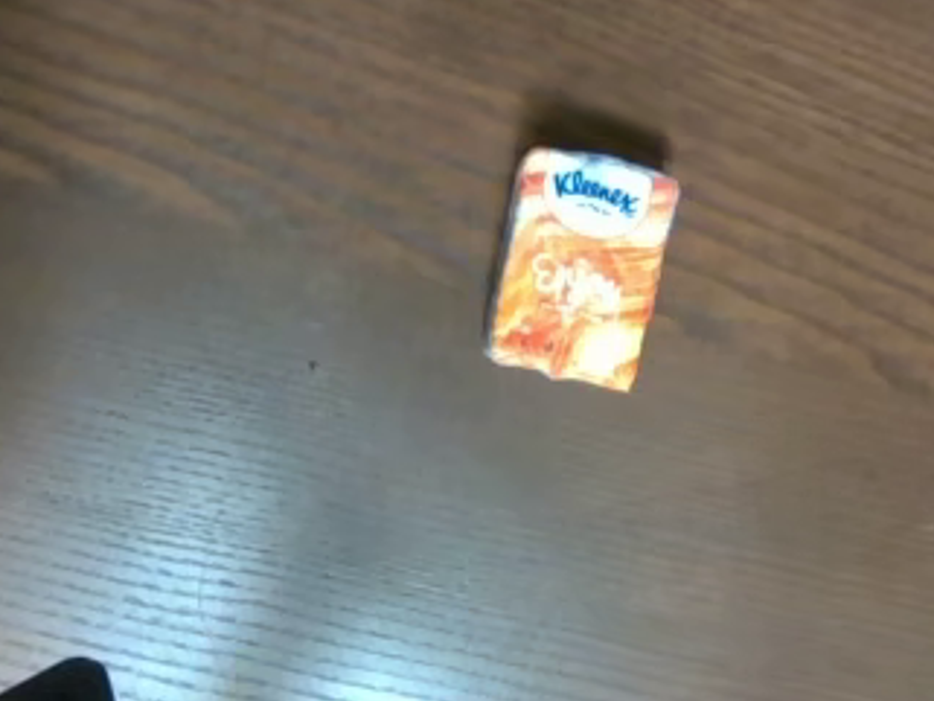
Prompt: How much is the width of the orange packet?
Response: 5.2 cm

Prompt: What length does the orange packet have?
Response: 7.5 cm

